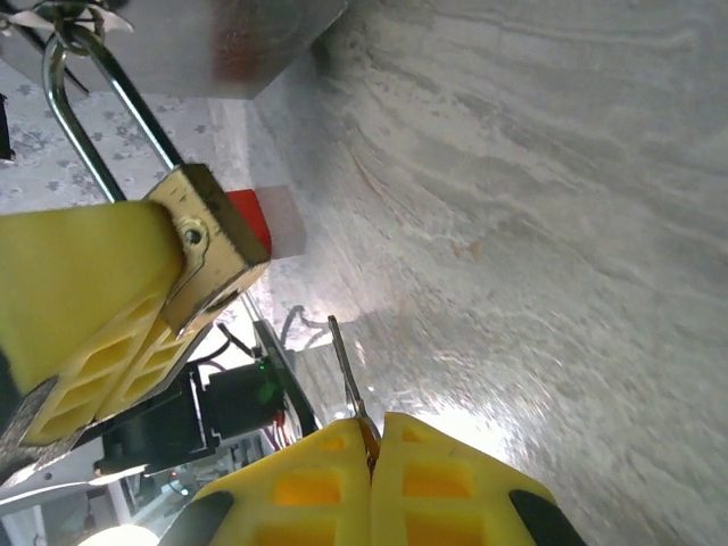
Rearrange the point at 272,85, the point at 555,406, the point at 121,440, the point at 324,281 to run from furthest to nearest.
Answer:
the point at 121,440 → the point at 272,85 → the point at 324,281 → the point at 555,406

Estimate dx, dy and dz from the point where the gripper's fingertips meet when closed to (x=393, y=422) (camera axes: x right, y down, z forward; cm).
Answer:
(0.4, -0.6, -0.6)

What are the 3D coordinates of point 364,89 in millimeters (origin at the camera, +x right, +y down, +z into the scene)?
(0, -60, 144)

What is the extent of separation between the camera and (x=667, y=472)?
7.0 cm

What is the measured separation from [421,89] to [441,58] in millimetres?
12

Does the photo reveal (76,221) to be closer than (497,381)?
Yes

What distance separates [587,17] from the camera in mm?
68

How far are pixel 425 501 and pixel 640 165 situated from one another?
57mm

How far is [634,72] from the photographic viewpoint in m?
0.06

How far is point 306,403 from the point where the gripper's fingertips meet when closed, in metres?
0.27

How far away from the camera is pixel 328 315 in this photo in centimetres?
23.8

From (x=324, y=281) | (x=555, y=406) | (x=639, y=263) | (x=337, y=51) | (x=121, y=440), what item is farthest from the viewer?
(x=121, y=440)

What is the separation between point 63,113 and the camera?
0.349 feet

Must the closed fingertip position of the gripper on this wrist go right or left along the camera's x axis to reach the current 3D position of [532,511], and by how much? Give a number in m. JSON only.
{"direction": "right", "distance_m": 0.021}

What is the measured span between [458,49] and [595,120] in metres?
0.04

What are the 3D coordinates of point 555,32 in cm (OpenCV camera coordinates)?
(3.2, -4.0, 7.4)

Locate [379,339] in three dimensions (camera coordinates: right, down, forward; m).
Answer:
(0.005, 0.026, 0.175)

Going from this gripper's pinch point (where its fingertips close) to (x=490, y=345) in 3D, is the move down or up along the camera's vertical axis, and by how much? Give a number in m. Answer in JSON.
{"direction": "up", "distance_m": 0.018}

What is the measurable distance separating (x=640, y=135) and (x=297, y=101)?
0.589ft

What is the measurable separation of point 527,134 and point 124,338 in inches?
3.58

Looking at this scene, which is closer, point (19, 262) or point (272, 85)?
point (19, 262)

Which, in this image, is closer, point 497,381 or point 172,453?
point 497,381

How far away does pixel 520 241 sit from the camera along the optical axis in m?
0.09

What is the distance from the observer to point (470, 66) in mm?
95

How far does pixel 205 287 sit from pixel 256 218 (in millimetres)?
275

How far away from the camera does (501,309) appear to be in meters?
0.10

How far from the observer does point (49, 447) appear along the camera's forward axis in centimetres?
10.7
